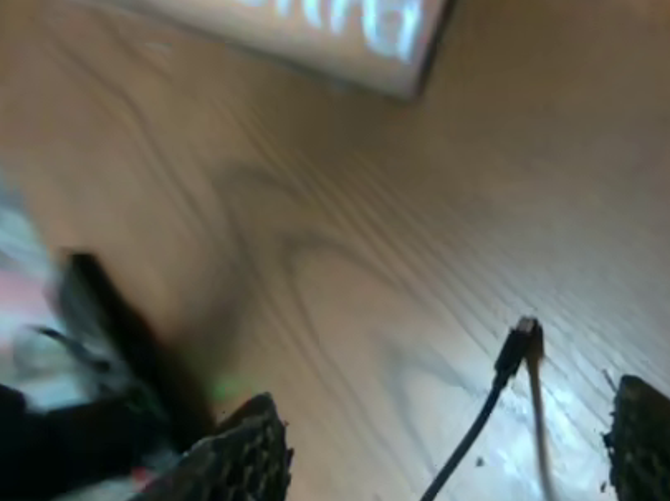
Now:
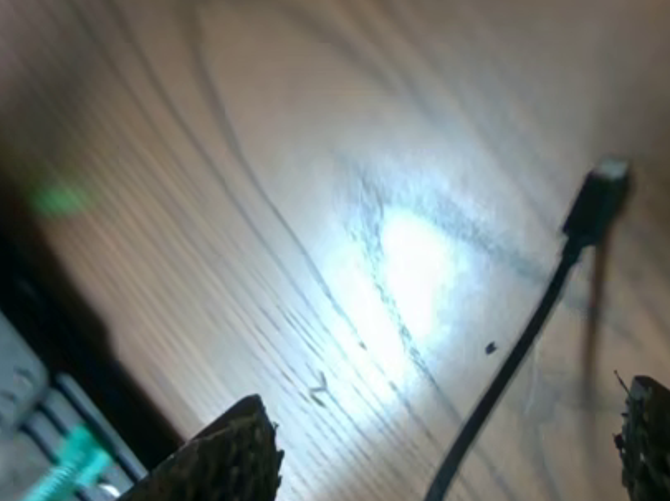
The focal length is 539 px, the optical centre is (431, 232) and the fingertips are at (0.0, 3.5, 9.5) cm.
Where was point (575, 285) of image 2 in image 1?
[519, 407]
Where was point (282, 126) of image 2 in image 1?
[340, 321]
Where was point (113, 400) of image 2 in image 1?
out of view
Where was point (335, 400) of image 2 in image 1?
out of view
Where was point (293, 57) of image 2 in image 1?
[343, 277]
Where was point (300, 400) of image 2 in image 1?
out of view
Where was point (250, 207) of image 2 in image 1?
[328, 378]
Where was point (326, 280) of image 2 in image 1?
[374, 424]
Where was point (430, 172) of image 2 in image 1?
[429, 342]
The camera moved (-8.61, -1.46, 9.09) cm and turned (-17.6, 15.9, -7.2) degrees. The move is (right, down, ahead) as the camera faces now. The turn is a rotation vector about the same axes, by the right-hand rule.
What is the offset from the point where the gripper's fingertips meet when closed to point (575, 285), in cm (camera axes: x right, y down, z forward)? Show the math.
Same point in image 1: (519, 407)
Lens distortion: small
Corrected for the turn = (519, 407) rotated by (17.6, -15.9, 7.2) degrees = (356, 235)
Disparity in x = 356 − 575 = -219 px
Pixels from centre = 356 − 431 = -75 px
Depth = (focal length × move right − pixels from centre × move ahead) ÷ disparity = (539 × (-8.61) − (-75) × 9.09) ÷ (-219) = (-4640.79 − (-681.75)) ÷ (-219) = -3959.04 ÷ (-219) = 18.1 cm
Right of the camera = (x − centre x) × depth ÷ focal length = (575 − 431) × 18.1 ÷ 539 = 4.8 cm
Down from the camera = (y − centre y) × depth ÷ focal length = (285 − 232) × 18.1 ÷ 539 = 1.8 cm
Offset = (right, down, depth) − fingertips = (4.8, 1.8, 18.1) − (0.0, 3.5, 9.5) = (4.8, -1.7, 8.6) cm
Is that point where the fingertips would close? no
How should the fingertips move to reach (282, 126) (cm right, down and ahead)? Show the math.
Same point in image 1: (340, 321)
Lens distortion: small
Corrected for the turn = (340, 321) rotated by (17.6, -15.9, 7.2) degrees = (172, 130)
Disparity in x = 172 − 282 = -110 px
Pixels from centre = 172 − 431 = -259 px
Depth = (focal length × move right − pixels from centre × move ahead) ÷ disparity = (539 × (-8.61) − (-259) × 9.09) ÷ (-110) = (-4640.79 − (-2354.31)) ÷ (-110) = -2286.48 ÷ (-110) = 20.8 cm
Right of the camera = (x − centre x) × depth ÷ focal length = (282 − 431) × 20.8 ÷ 539 = -5.7 cm
Down from the camera = (y − centre y) × depth ÷ focal length = (126 − 232) × 20.8 ÷ 539 = -4.1 cm
Offset = (right, down, depth) − fingertips = (-5.7, -4.1, 20.8) − (0.0, 3.5, 9.5) = (-5.7, -7.6, 11.3) cm
Is that point where the fingertips would close? no
